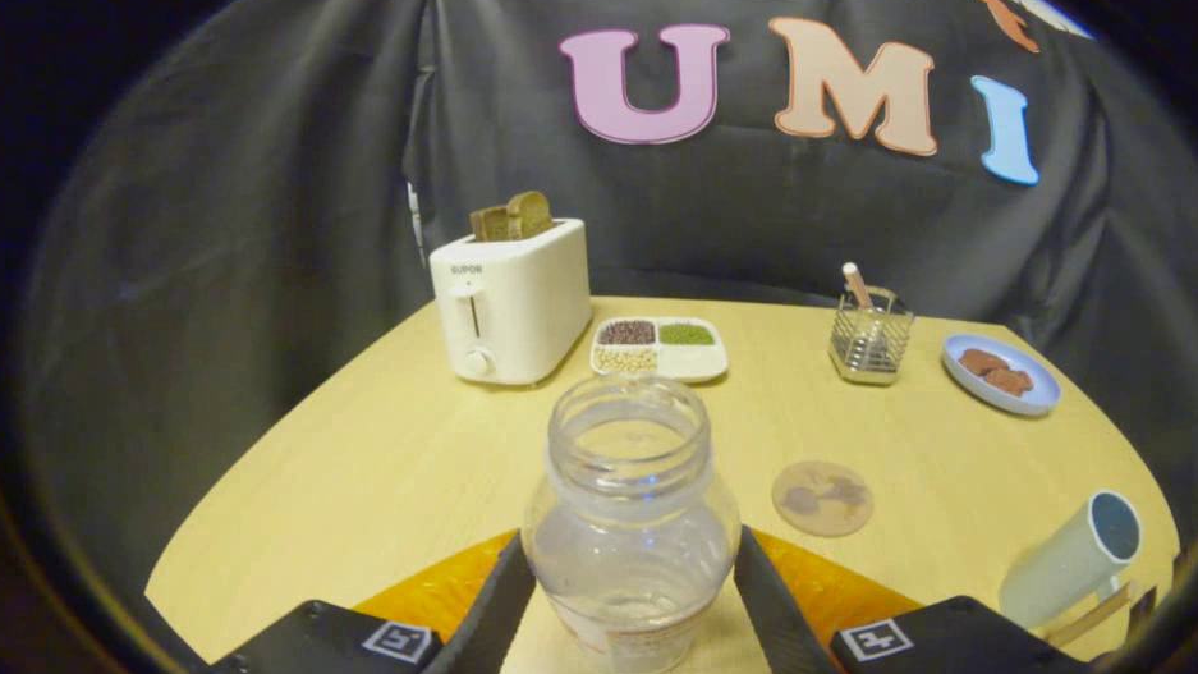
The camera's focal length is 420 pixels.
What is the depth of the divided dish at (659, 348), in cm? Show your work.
Real size ≈ 15.2 cm
Edges: (590, 350), (726, 350)
Size in the image = 726 - 590 = 136 px
Depth = focal length · real size / size in the image = 420 · 15.2 / 136 = 46.9 cm
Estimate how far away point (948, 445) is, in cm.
32.9
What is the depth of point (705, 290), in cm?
76.9
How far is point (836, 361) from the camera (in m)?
0.447
